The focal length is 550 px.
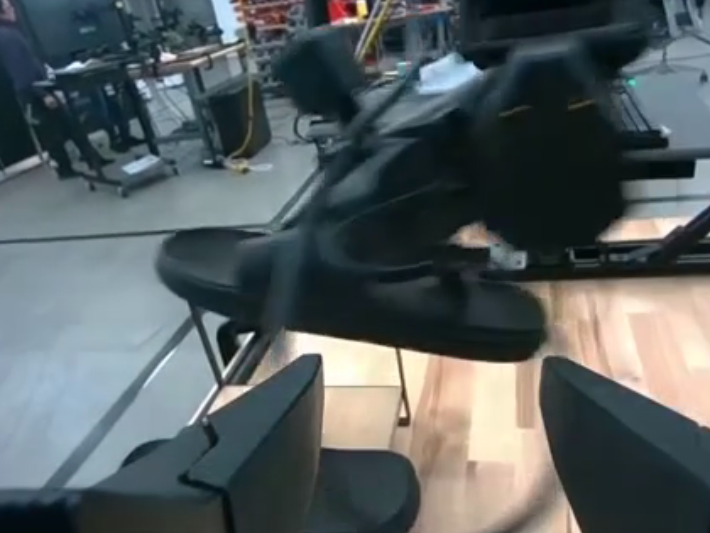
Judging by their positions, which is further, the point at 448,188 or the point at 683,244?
the point at 683,244

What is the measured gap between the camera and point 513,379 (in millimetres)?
586

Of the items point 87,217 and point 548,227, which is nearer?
point 548,227

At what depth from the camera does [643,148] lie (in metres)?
0.936

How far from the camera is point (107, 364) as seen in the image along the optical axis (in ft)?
7.940

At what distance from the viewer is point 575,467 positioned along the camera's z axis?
0.288ft

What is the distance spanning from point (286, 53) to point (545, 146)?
14.9 cm

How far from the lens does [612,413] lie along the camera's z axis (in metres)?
0.077

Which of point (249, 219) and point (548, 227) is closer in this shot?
point (548, 227)

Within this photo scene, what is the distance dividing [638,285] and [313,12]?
77.0 cm

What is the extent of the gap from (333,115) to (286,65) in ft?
0.117

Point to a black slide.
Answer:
(344,295)

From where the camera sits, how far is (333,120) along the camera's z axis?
0.306 metres

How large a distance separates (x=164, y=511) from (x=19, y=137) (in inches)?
244.77

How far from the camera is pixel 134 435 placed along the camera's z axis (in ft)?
6.461

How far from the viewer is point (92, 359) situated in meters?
2.470

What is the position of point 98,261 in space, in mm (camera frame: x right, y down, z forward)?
(-1581, -29, 3466)

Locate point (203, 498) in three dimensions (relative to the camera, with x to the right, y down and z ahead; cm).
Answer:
(-1.5, 2.4, 5.6)
